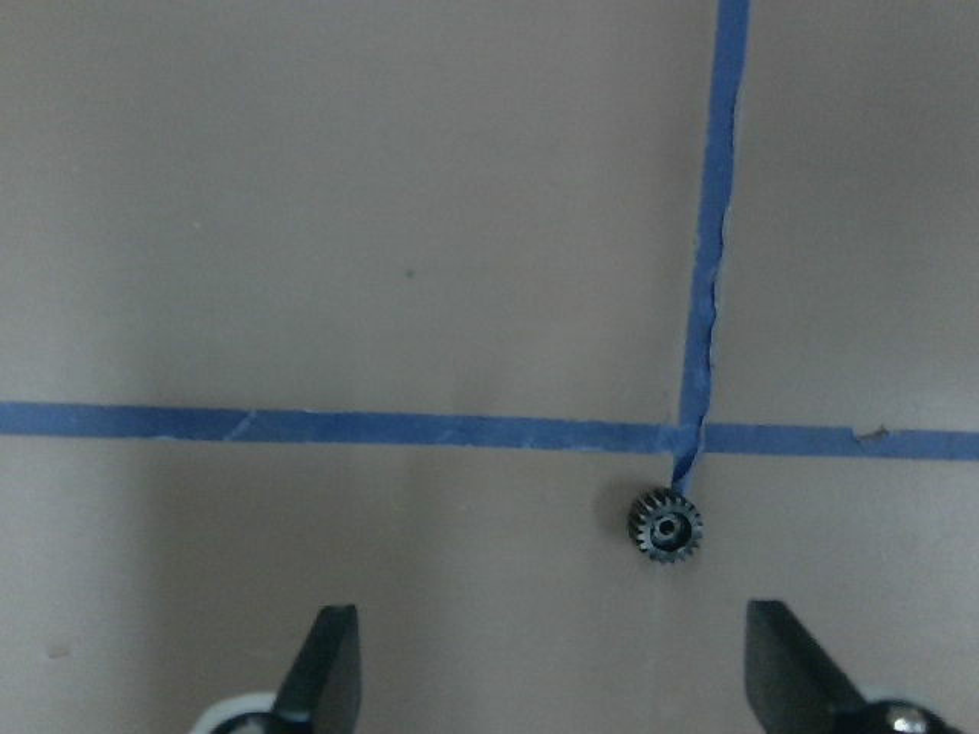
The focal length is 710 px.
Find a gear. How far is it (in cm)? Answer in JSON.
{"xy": [664, 519], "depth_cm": 22.1}
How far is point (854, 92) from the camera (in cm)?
22.2
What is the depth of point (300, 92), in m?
0.21
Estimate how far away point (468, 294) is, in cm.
21.6
